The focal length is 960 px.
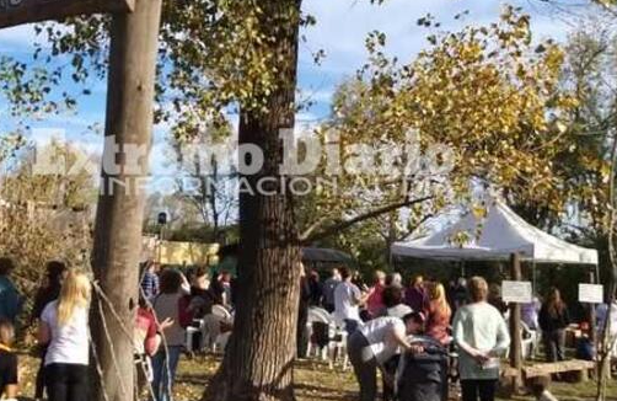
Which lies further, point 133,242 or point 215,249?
point 215,249

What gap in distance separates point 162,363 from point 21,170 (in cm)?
1021

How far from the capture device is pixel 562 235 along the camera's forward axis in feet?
137

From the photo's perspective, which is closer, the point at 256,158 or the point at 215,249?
the point at 256,158

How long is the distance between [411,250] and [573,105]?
11.9 m

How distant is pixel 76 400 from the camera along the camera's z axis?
26.1ft

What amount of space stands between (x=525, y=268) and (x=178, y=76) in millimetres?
21397

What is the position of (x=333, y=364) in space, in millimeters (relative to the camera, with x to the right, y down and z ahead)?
(425, 2811, 16705)

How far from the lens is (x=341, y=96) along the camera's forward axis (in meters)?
11.8

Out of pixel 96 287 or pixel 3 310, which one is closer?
pixel 96 287

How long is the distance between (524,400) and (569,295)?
18.4 m

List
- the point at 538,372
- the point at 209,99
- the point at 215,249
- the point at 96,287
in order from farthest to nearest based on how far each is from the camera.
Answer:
the point at 215,249
the point at 538,372
the point at 209,99
the point at 96,287

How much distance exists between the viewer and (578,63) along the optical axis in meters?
12.5

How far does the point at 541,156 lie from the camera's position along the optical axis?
1054cm

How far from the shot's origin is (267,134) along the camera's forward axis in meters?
10.0

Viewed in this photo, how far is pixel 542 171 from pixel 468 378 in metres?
2.30

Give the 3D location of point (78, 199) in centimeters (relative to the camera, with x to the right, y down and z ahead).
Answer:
(-486, -1, 2007)

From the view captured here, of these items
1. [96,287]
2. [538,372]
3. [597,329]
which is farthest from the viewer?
[597,329]

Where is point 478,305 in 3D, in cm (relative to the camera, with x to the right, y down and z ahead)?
(178, 110, 1031)

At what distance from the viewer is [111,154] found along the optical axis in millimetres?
4085

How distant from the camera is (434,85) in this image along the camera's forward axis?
1000 centimetres

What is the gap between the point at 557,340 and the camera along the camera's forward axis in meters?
18.4

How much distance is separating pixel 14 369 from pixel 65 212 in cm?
1169
